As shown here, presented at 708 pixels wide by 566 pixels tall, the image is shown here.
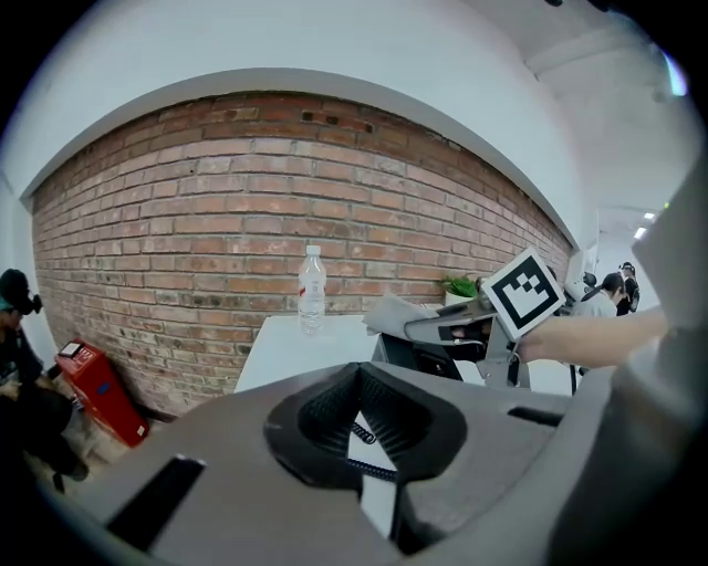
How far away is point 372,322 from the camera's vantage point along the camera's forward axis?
0.27m

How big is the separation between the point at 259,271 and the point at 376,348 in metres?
0.39

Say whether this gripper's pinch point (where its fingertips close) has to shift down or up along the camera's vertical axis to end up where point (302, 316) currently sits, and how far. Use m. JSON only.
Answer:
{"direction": "down", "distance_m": 0.033}

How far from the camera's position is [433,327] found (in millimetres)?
196

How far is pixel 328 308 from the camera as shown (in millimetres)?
541

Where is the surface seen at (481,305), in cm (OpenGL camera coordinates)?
(14.6, -2.8, -16.7)

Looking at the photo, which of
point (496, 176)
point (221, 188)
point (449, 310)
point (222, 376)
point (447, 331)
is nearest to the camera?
point (447, 331)

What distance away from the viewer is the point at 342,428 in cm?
7.5

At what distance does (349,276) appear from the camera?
53.4 centimetres

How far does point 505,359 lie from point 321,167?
57.6 cm

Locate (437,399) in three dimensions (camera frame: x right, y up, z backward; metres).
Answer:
(0.033, -0.048, -0.056)

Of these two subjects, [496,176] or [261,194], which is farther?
[496,176]

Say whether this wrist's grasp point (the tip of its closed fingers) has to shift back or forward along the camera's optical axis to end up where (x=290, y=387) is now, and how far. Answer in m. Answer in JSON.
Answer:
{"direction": "back", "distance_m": 0.041}

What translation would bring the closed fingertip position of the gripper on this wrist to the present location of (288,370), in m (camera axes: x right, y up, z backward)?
(-0.140, -0.120, -0.179)

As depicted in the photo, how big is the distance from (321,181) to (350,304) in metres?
0.40

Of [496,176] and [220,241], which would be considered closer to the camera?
[220,241]

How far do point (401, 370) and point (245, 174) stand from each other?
0.57 m

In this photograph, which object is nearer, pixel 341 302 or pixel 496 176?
pixel 341 302

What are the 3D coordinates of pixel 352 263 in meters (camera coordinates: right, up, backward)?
(-0.012, 0.059, -0.527)

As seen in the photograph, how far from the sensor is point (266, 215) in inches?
16.65

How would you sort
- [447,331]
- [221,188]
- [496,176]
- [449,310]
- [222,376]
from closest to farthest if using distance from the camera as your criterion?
1. [447,331]
2. [449,310]
3. [221,188]
4. [222,376]
5. [496,176]

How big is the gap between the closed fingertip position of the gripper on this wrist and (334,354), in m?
0.28

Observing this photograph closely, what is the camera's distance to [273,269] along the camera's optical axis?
0.47 metres

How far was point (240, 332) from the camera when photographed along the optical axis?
480 millimetres

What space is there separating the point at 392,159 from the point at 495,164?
0.50m

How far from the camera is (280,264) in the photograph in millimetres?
468

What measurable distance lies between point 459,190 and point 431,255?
0.31 m
